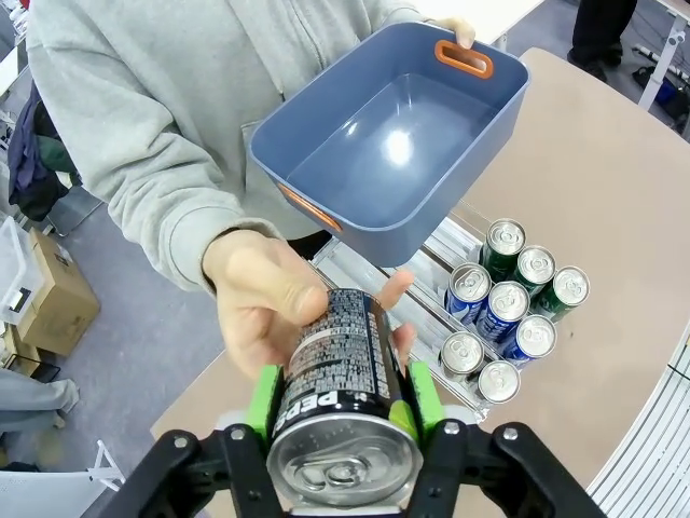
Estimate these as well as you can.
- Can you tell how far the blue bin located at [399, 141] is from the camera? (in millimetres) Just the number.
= 456
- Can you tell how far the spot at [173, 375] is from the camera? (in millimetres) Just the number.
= 1571
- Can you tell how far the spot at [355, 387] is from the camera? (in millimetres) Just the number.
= 113
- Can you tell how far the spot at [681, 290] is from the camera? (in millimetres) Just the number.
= 509
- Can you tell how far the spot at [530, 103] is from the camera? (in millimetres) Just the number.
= 707
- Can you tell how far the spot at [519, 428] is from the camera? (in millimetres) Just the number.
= 99
